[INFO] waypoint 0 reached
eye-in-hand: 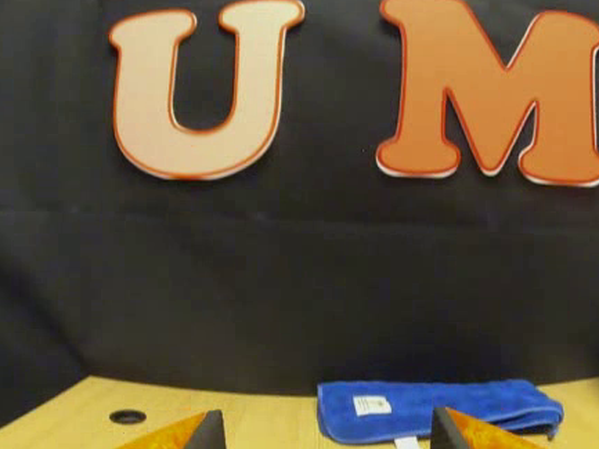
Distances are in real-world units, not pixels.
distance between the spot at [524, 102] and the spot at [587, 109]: 3.9 in
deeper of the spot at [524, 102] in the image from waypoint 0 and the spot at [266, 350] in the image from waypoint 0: The spot at [266, 350] in the image from waypoint 0
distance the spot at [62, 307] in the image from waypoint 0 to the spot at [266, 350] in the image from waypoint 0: 13.4 in
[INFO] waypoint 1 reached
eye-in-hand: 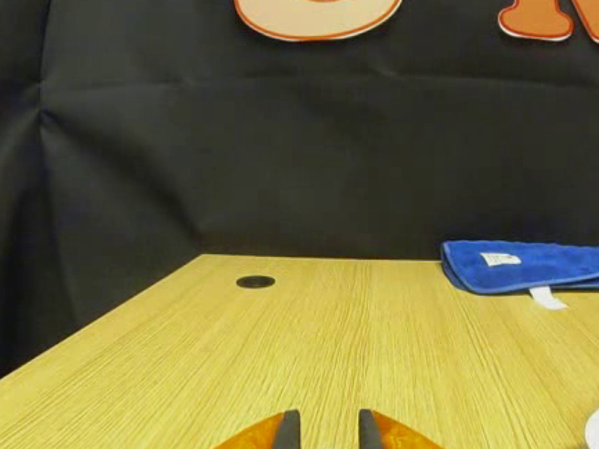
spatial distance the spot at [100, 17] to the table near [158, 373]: 24.2 in
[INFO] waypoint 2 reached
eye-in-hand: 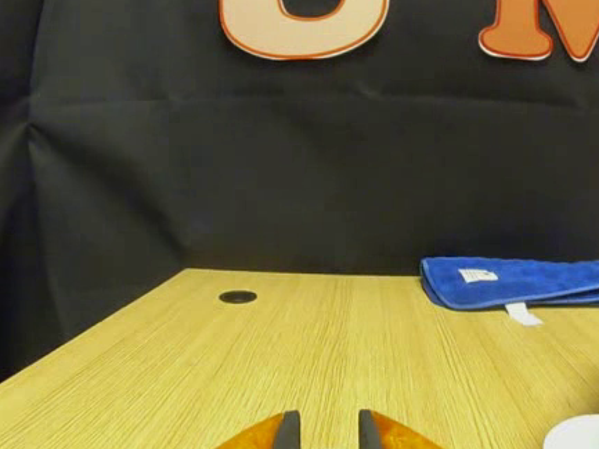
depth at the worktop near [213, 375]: 15.6 in
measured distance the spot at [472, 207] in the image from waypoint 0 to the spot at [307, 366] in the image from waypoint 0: 14.2 in
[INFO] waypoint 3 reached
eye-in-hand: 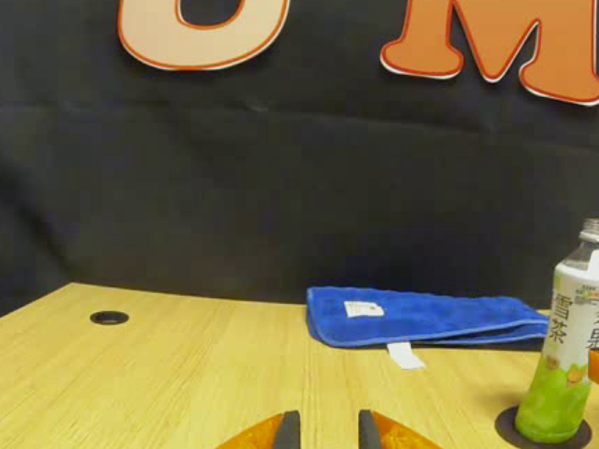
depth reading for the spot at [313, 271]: 25.8 in
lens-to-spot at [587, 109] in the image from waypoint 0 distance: 20.2 in
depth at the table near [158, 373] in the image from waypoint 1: 14.0 in
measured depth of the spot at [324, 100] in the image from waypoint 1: 24.2 in
